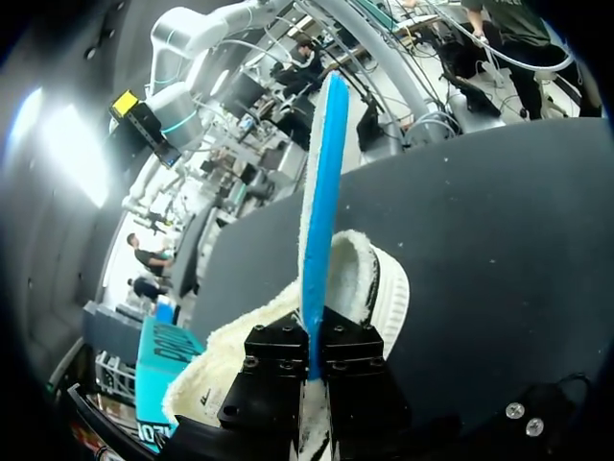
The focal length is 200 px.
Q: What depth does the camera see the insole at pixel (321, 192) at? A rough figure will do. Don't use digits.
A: three inches
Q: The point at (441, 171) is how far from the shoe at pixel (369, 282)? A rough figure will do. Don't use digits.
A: five inches
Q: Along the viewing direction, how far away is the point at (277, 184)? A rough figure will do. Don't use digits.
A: eighty-one inches
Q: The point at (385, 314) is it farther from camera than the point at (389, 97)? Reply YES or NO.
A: NO
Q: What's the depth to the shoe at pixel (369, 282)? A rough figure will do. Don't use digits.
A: four inches
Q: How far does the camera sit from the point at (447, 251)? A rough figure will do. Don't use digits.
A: five inches
